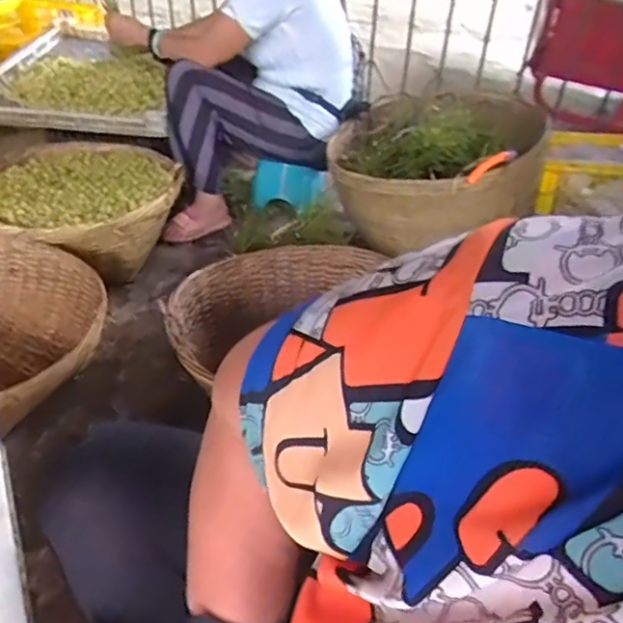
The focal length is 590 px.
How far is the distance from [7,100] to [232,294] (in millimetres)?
1079

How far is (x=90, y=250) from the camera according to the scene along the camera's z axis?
135.3cm

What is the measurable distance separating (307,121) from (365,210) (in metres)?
0.437

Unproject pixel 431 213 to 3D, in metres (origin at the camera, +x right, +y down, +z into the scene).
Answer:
(0.266, -0.216, 1.299)

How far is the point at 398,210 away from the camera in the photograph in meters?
1.319

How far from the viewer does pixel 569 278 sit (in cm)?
19.9

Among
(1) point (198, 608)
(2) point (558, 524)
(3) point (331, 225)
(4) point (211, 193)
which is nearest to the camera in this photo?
(2) point (558, 524)

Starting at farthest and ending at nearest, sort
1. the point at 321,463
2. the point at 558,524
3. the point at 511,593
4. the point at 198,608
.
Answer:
the point at 198,608, the point at 321,463, the point at 511,593, the point at 558,524

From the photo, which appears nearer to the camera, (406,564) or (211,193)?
(406,564)

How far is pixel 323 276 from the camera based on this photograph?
4.225ft

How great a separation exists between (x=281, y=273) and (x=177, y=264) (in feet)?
1.382

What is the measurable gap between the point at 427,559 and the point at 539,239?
12.9cm

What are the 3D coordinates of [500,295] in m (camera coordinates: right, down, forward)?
(0.065, -0.006, 0.203)

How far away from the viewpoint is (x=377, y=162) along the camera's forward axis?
1.545 metres

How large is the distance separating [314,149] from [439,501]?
1.504 metres

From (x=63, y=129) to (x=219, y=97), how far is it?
0.475 m

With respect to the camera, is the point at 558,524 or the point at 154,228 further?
the point at 154,228

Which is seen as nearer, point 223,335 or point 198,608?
point 198,608

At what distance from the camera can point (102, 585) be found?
45.8 centimetres

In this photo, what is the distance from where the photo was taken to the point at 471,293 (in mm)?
212

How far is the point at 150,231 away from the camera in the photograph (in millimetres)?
1445

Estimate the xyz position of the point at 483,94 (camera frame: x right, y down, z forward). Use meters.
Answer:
(0.443, -0.557, 1.510)

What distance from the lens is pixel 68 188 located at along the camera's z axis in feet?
5.062
